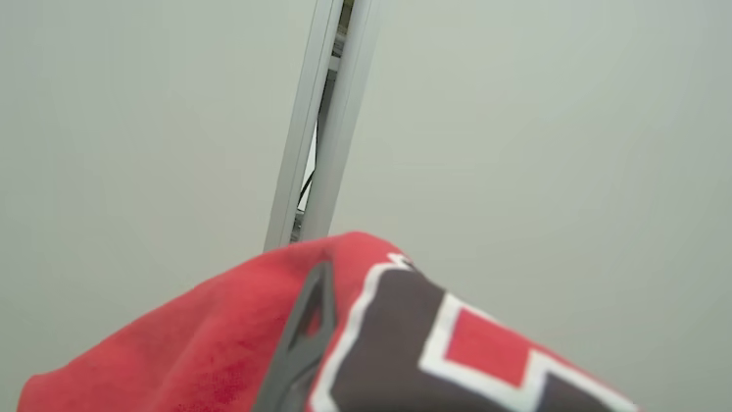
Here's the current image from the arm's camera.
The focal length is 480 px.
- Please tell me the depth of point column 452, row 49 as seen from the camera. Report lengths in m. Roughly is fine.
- About 0.63 metres
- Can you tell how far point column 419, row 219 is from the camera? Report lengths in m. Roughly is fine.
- About 0.66 metres
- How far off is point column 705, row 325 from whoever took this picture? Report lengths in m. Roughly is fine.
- About 0.92 metres
